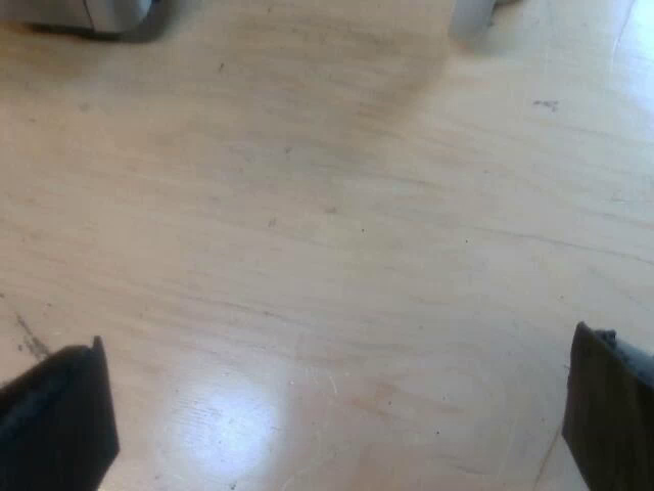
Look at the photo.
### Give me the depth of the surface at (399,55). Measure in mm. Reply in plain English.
The surface at (399,55) has a depth from the camera of 322 millimetres.

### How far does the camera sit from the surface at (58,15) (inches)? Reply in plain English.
From where the picture was taken, the surface at (58,15) is about 12.1 inches away.

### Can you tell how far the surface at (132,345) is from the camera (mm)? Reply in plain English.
The surface at (132,345) sits 291 millimetres from the camera.

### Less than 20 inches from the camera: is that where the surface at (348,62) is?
Yes.

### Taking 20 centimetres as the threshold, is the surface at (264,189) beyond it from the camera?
Yes.

